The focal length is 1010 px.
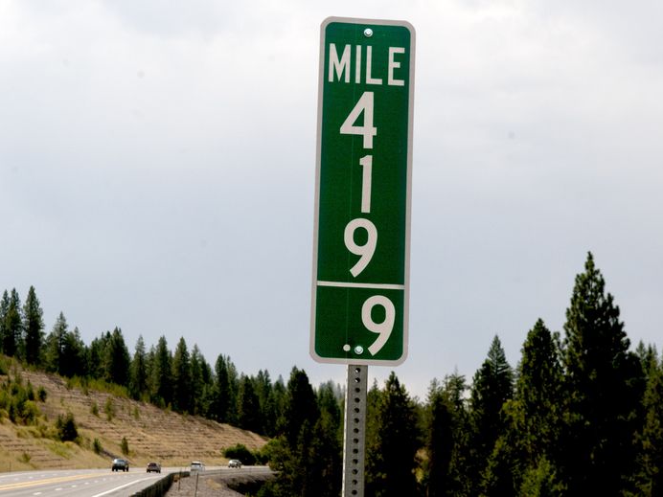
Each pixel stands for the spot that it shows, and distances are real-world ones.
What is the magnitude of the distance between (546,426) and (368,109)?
57.4 m

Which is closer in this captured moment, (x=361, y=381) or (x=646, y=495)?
(x=361, y=381)

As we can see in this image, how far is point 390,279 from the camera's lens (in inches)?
206

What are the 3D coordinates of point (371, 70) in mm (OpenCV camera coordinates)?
(213, -956, 5400)

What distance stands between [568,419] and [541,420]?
502 centimetres

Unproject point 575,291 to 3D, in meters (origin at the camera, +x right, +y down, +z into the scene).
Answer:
(15.41, 2.72, 63.71)

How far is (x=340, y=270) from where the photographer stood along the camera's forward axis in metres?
5.23

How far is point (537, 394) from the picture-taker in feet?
246

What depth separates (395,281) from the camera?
17.1ft

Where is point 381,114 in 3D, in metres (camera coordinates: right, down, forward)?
(0.27, -0.72, 5.37)

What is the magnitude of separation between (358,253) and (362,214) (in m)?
0.21

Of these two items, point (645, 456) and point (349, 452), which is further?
point (645, 456)

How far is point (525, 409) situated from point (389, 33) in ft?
242

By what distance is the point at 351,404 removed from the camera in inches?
203

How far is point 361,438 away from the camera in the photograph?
507 centimetres

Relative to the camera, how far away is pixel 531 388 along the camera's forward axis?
77214 millimetres

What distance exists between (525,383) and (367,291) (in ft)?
250

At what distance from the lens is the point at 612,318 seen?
62757mm

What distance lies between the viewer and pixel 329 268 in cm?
523

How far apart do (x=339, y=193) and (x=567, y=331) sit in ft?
195
